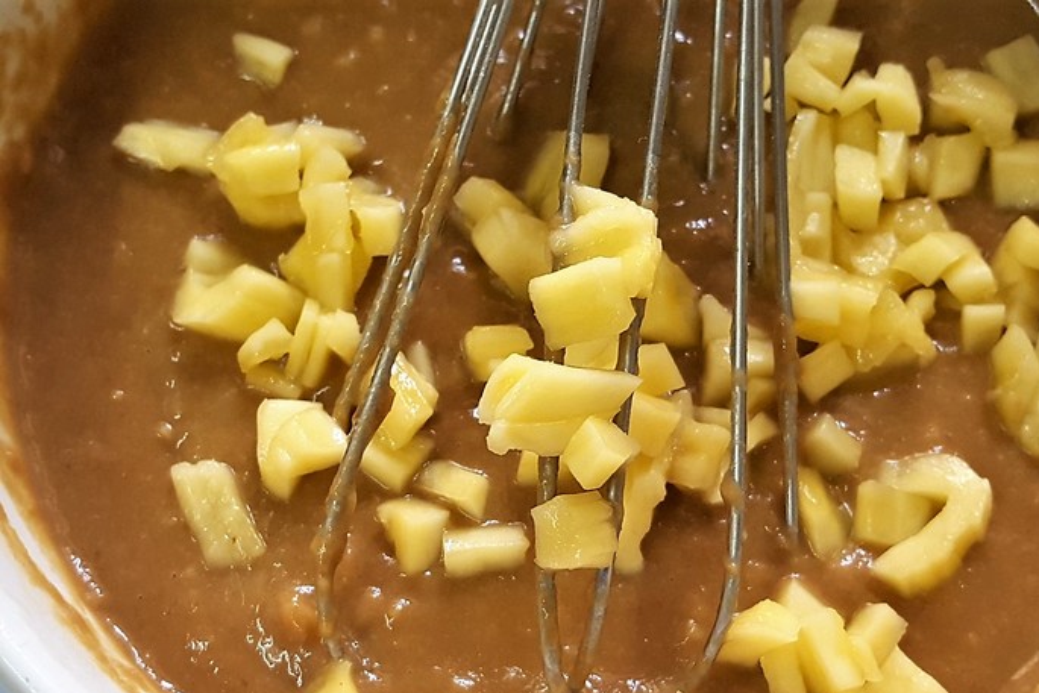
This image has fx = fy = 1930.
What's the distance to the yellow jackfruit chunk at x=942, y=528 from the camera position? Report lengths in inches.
about 12.3 in
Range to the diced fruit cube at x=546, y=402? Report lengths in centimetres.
about 28.1 cm
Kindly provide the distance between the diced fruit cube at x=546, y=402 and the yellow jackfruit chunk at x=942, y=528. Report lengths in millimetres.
about 73 mm
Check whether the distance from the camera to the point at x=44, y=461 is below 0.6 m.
yes
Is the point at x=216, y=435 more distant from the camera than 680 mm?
no
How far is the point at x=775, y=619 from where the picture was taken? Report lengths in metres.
about 0.299 m
